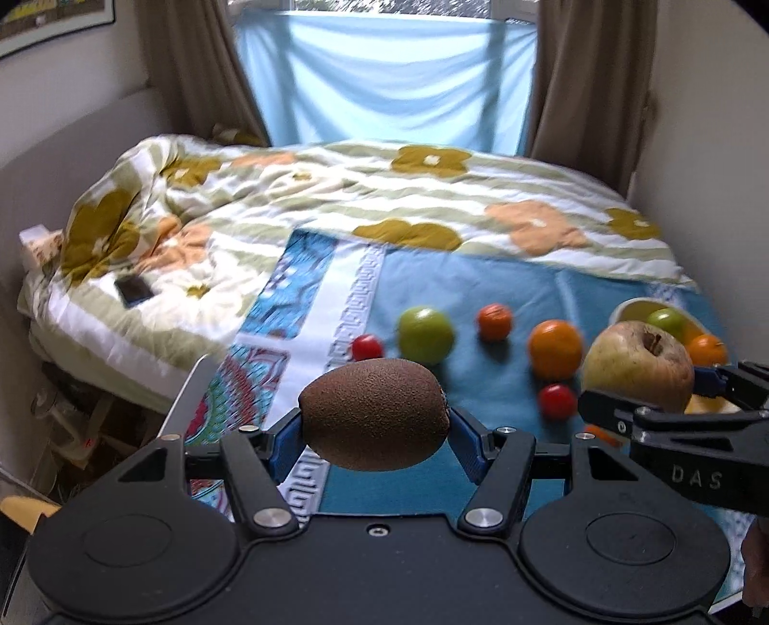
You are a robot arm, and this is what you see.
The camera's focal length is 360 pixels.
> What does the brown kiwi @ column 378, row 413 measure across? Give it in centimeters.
Somewhere near 5.5 cm.
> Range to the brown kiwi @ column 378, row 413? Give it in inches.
That's 4.9 in.
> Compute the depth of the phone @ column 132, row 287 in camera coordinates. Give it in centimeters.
About 71.1 cm.
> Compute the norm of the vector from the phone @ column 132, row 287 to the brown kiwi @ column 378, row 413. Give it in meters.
About 0.845 m.
